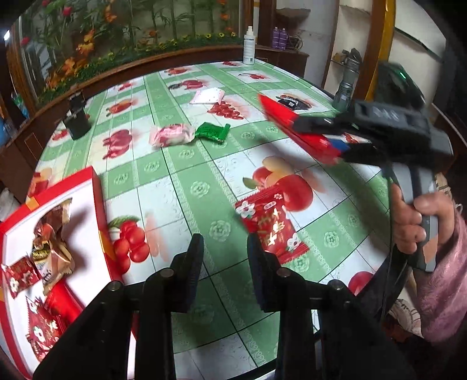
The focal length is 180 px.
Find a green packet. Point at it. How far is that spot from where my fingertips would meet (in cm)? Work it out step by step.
Where the fingertips would meet: at (224, 238), depth ≈ 13.1 cm
Green packet: at (212, 131), depth ≈ 25.6 cm
Forward = object depth - fingertip depth = 25.6 - 13.1 = 12.5 cm
Right of the fingertips ≈ -1.8 cm
Down from the fingertips ≈ -12.3 cm
Straight-line distance = √(forward² + right² + down²) = √(12.5² + (-1.8)² + (-12.3)²) = 17.6 cm
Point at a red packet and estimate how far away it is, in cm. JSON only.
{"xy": [292, 129], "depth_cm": 16.0}
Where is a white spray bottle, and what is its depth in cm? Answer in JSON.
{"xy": [249, 45], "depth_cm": 52.2}
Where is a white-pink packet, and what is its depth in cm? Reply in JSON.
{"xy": [207, 96], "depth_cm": 33.6}
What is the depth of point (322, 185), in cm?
21.5
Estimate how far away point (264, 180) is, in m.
0.219
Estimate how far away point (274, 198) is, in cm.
15.7
